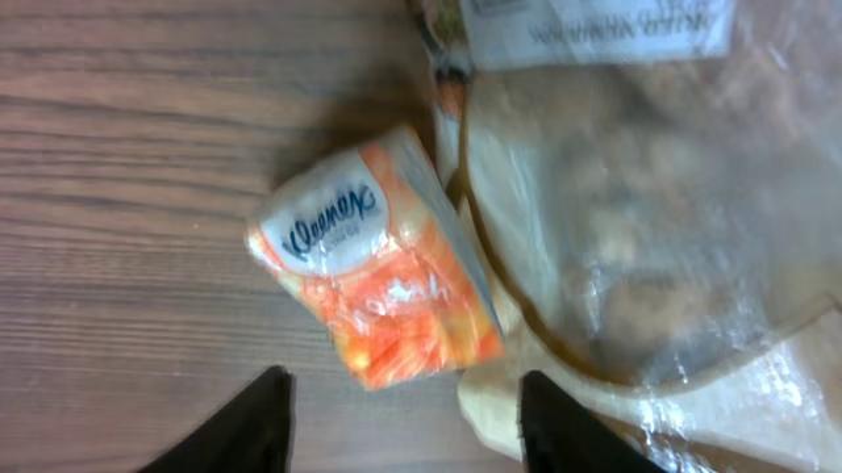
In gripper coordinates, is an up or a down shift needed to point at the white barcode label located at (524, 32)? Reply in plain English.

It's up in the gripper's frame.

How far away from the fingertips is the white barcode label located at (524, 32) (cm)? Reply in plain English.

That's about 7.8 centimeters.

